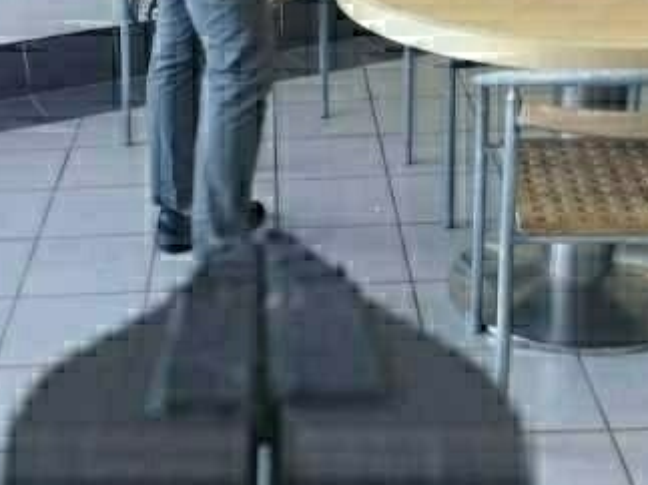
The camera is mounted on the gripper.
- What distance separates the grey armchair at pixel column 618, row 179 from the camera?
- Approx. 1.93 meters
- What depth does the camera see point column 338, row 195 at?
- Approx. 2.70 meters
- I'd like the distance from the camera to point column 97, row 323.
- Approx. 2.31 meters
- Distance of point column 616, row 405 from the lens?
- Approx. 2.03 meters
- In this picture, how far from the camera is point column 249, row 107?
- Approx. 2.20 meters
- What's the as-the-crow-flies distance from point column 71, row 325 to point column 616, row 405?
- Approx. 0.95 meters
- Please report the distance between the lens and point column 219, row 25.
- Approx. 2.13 meters
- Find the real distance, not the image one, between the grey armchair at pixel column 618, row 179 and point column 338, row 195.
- Approx. 0.87 meters
